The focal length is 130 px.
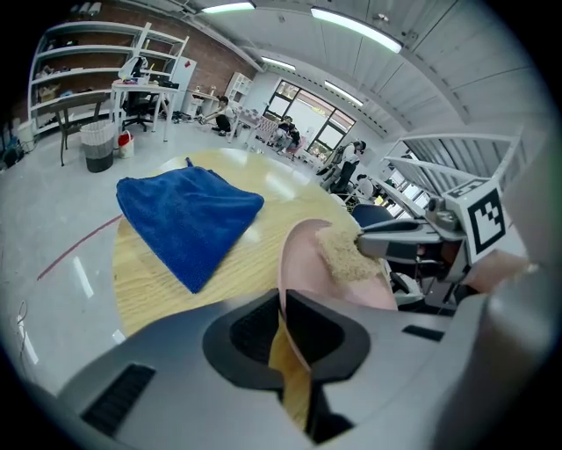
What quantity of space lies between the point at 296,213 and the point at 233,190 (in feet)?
0.440

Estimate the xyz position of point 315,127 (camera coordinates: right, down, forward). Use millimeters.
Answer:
(1288, -3589, 4108)

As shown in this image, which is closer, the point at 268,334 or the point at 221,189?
the point at 268,334

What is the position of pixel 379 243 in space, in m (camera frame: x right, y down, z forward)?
(0.117, 0.021, 0.135)

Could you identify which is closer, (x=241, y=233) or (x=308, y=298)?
(x=308, y=298)

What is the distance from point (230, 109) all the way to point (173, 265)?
11.694 ft

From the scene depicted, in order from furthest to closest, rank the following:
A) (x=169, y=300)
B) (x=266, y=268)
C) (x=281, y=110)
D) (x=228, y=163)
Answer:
(x=281, y=110) > (x=228, y=163) > (x=266, y=268) > (x=169, y=300)

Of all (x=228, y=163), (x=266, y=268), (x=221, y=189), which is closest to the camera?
(x=266, y=268)

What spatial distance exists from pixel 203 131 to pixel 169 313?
11.634ft

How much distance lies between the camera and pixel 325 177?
291.9 centimetres

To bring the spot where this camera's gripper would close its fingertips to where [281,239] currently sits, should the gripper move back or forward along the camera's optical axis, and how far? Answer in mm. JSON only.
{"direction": "forward", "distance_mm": 84}

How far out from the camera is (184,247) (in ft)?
0.345

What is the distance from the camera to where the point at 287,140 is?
3.741m

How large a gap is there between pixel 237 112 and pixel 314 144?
3.222 meters

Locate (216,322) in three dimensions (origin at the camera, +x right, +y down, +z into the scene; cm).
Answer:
(-3.2, 4.9, 5.4)

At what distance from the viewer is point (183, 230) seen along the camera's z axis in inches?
4.41

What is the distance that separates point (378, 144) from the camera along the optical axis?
3.755m

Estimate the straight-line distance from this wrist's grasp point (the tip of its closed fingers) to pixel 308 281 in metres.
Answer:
0.039

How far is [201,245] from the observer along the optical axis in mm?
115

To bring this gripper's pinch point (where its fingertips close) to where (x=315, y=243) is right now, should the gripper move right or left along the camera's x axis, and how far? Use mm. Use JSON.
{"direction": "right", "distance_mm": 35}

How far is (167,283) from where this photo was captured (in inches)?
3.39

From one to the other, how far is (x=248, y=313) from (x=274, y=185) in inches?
10.72

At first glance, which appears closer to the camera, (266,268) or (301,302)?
(301,302)

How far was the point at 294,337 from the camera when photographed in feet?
0.305

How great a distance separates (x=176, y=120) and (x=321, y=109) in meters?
4.560

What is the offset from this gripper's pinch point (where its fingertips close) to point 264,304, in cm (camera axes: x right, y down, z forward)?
(-1.8, 0.0, -2.8)

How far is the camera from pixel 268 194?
26.0cm
